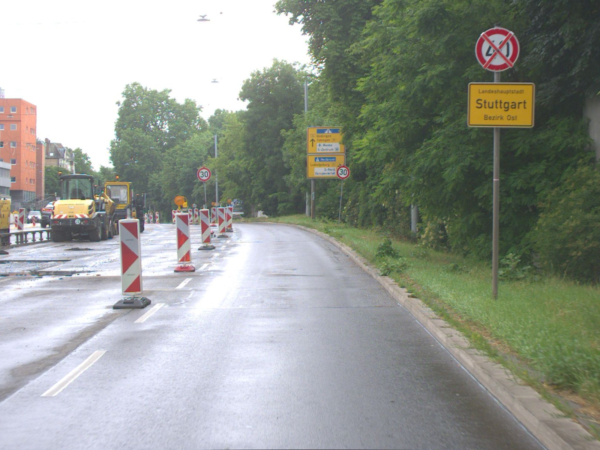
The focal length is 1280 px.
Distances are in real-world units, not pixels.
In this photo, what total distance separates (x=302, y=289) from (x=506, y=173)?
951 centimetres

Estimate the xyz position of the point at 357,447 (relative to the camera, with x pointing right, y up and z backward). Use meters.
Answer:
(0.37, -1.41, -8.18)

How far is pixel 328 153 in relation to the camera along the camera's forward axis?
2982 inches

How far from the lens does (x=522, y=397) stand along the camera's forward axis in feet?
30.7

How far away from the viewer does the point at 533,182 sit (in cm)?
2808

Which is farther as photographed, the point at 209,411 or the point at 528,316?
the point at 528,316

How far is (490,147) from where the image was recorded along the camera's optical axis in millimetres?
28631

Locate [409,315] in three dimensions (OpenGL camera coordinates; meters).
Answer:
(1.43, -1.17, -16.76)

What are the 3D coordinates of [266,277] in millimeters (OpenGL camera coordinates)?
(-636, -984, -24331)

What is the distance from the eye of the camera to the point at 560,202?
2661 cm

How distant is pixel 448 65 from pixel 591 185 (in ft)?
15.9

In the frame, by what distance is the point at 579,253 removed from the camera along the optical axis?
24872 millimetres

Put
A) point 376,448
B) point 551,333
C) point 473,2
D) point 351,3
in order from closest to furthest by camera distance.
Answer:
point 376,448, point 551,333, point 473,2, point 351,3

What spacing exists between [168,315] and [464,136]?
15.4m

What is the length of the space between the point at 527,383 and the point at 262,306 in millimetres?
8562

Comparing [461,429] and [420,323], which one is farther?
[420,323]

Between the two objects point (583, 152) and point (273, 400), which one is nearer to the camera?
point (273, 400)

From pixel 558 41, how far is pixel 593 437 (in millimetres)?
20535

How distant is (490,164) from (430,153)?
2.16 meters

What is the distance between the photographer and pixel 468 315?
1565 centimetres

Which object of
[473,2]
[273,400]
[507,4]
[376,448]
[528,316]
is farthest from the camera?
[473,2]

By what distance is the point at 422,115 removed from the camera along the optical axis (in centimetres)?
2967

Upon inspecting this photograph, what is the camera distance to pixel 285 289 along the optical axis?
2123cm
